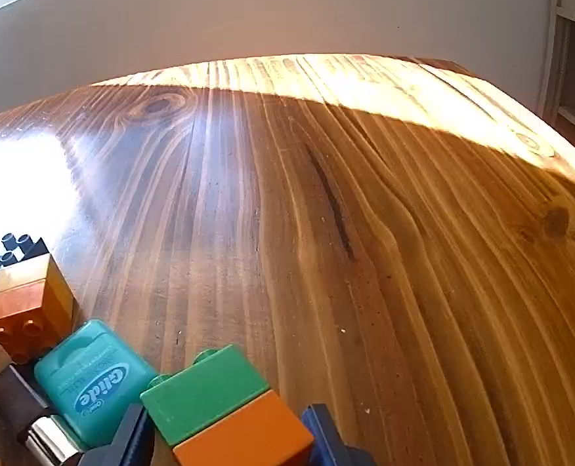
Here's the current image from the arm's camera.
Q: Guess how far the green-and-orange brick at pixel <230, 431> is from the lens. [m] Digits only.
A: 0.089
Q: Need depth of the spot at <230, 435> from the camera. [m] Digits only.
A: 0.088
Q: What's the z-distance of the spot at <94, 328> from the camera in m? Digits only.
A: 0.151
Q: The spot at <29, 124> nearer to the lens than the spot at <316, 278>? Answer yes or no.
A: No.
Q: Would you say the spot at <532, 128> is behind the spot at <243, 396>, depth-wise, from the camera's view? Answer yes or no.
A: Yes.
